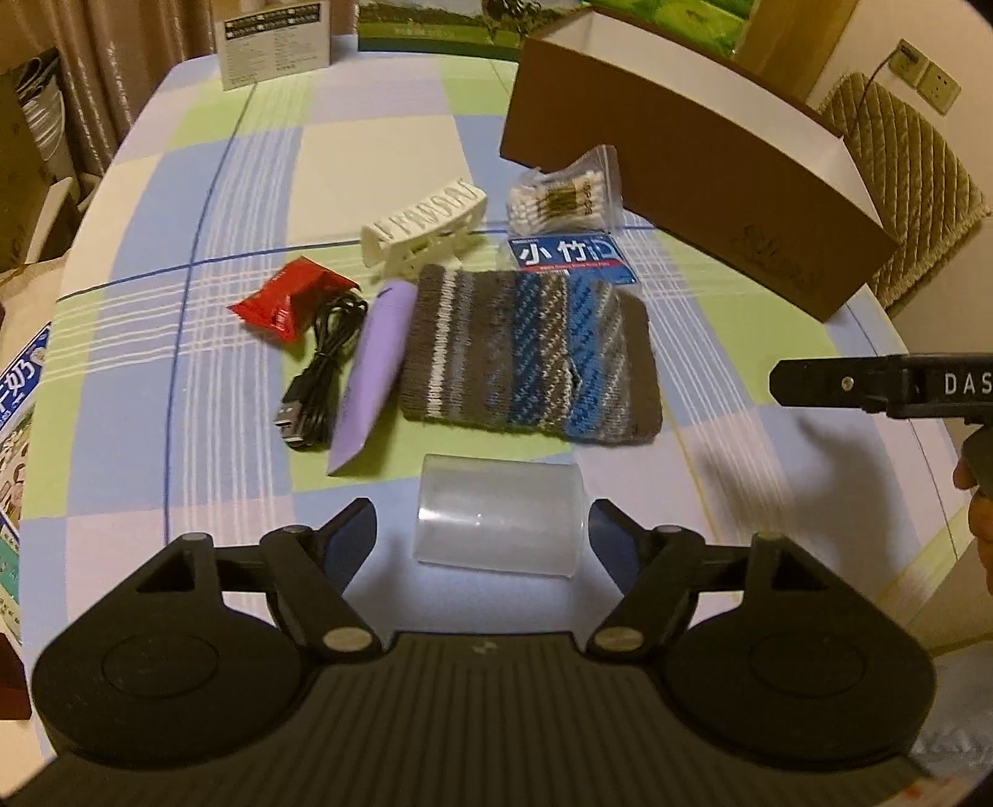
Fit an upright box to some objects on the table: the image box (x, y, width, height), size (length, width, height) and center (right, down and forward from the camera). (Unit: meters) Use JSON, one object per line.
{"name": "black USB cable", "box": [274, 291, 94, 158], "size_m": [0.094, 0.028, 0.023], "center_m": [-0.091, -0.019, 0.234]}
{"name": "red snack packet", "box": [228, 256, 131, 87], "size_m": [0.059, 0.047, 0.027], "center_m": [-0.118, -0.059, 0.248]}
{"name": "striped knitted fabric", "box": [400, 266, 262, 178], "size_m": [0.138, 0.083, 0.043], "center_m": [0.022, -0.024, 0.248]}

